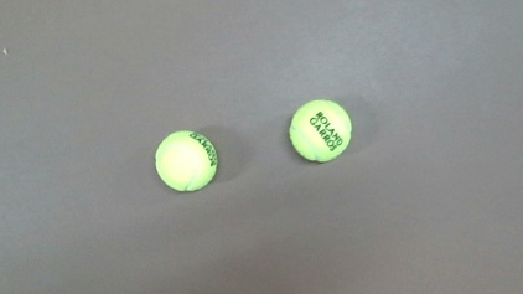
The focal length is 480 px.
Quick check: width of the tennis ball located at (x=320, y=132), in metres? 0.068 m
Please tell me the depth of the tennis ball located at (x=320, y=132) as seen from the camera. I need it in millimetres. 515 mm
